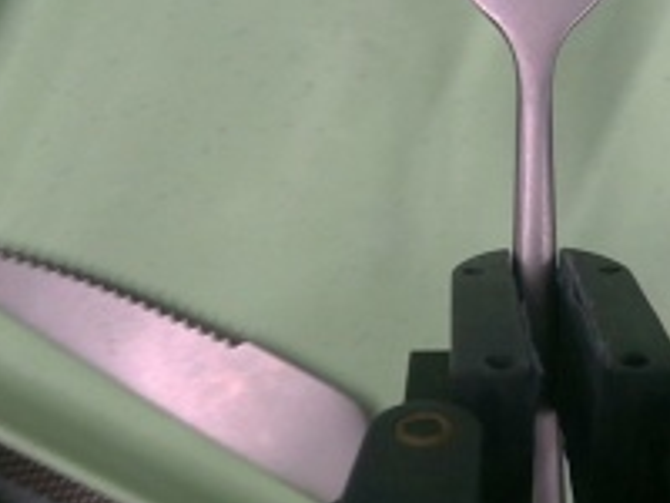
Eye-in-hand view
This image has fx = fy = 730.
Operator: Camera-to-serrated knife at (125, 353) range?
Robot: 151 mm.
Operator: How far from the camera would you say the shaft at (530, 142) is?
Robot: 98 mm.
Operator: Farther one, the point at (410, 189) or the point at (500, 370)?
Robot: The point at (410, 189).
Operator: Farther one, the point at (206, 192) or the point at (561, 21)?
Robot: The point at (206, 192).
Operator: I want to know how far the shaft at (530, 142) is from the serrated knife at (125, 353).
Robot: 92 mm.
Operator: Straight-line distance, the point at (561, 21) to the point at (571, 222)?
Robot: 48 mm.
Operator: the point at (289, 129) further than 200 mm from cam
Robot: No.
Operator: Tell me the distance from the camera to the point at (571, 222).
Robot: 133 mm.
